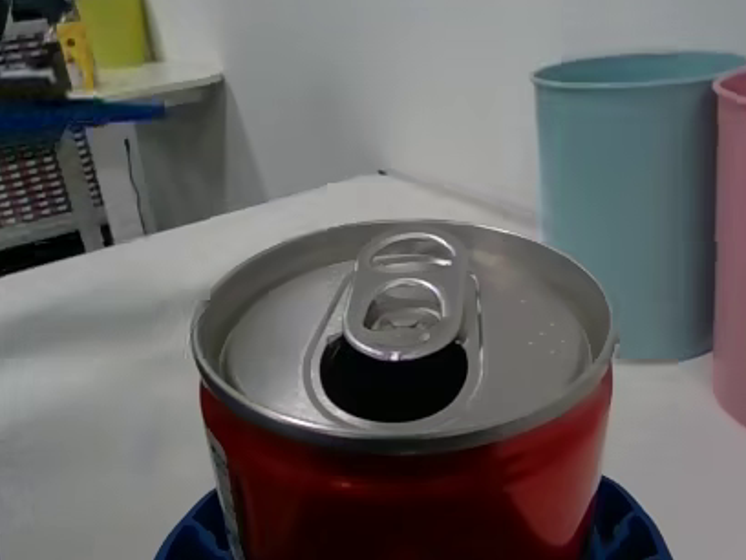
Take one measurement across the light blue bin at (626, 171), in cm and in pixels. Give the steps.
True span: about 26.3 cm
Opposite edges: (639, 53), (648, 359)
Apparent span = sqrt((648 - 639)^2 + (359 - 53)^2) = 306 px
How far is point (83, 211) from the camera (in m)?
3.003
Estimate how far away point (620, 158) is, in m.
0.507
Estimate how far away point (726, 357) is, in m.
0.487
